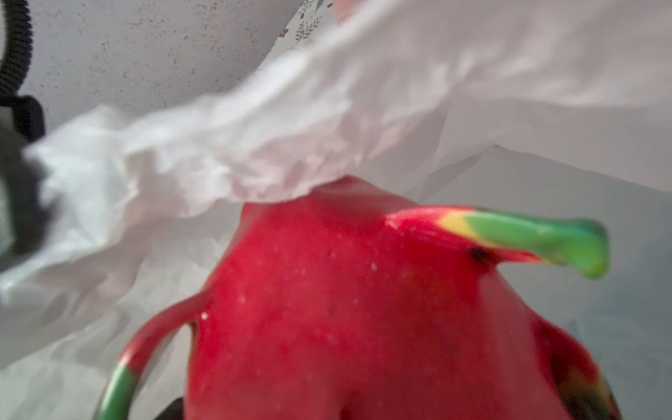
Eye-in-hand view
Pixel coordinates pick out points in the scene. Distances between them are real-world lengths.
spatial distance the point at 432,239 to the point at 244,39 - 64 cm.
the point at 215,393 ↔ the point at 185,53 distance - 61 cm.
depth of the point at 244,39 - 64 cm.
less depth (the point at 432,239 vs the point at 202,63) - The point at 432,239.
